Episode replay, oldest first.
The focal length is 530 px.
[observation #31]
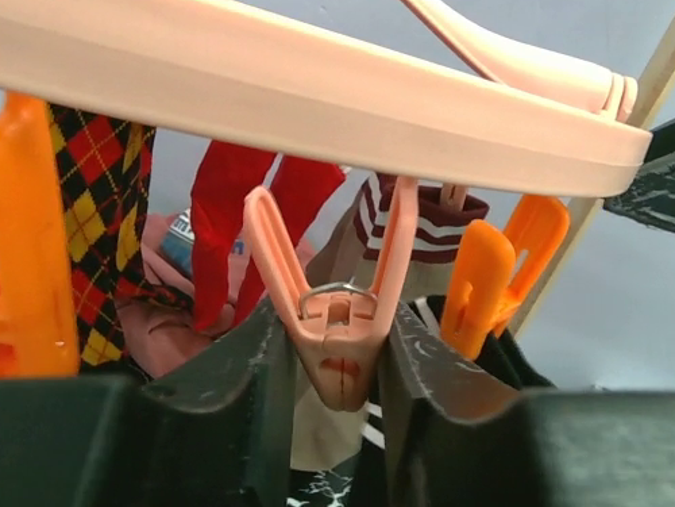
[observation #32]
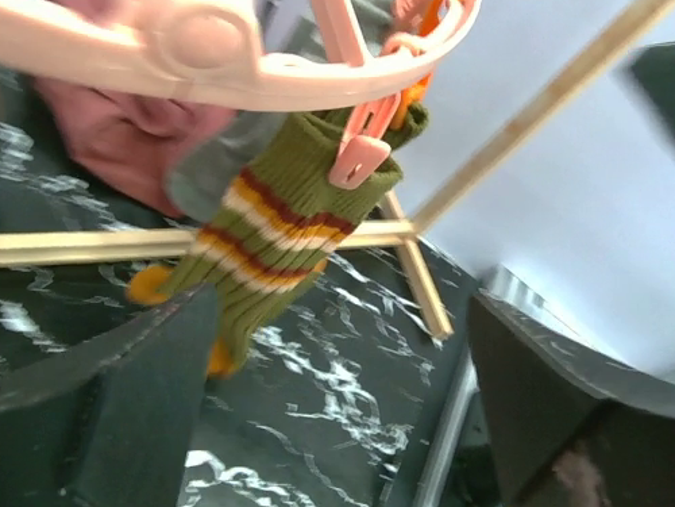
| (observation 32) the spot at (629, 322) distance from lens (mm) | 742 |
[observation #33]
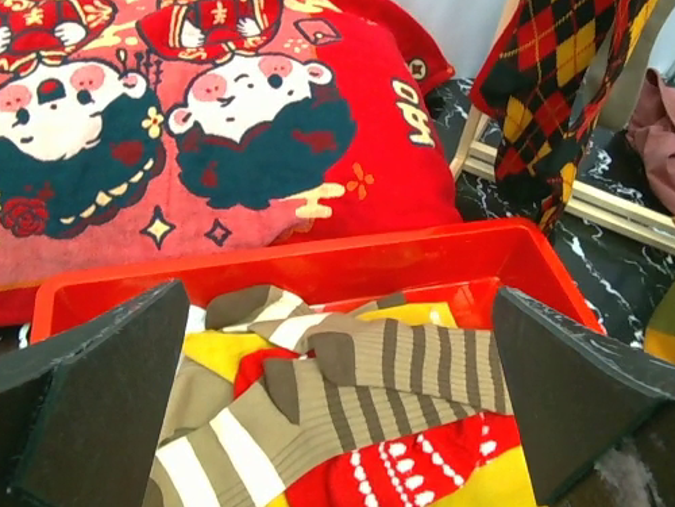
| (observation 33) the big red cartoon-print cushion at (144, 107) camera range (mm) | 446 |
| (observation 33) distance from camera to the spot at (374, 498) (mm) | 387 |
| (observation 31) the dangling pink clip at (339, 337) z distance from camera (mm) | 112 |
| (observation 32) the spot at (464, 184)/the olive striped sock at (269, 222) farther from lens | spot at (464, 184) |
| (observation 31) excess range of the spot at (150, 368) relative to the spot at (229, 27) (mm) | 433 |
